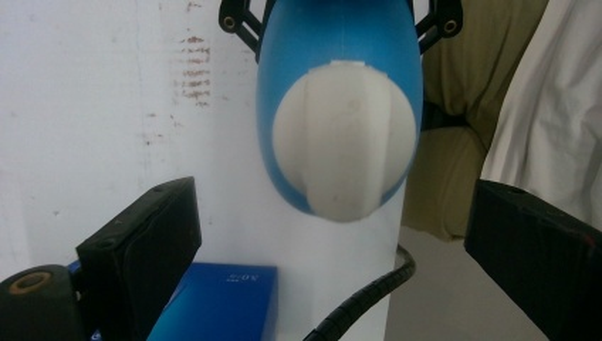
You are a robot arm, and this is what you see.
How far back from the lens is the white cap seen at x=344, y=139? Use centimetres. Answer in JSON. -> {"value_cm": 6.2}
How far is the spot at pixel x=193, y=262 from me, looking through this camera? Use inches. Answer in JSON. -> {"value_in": 14.8}
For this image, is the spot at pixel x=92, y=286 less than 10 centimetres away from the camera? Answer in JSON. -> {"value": true}
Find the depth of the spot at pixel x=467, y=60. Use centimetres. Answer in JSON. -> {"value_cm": 42.2}
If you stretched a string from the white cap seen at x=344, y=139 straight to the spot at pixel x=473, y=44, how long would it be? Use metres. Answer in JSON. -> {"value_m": 0.448}
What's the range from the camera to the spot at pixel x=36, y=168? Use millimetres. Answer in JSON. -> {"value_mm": 357}
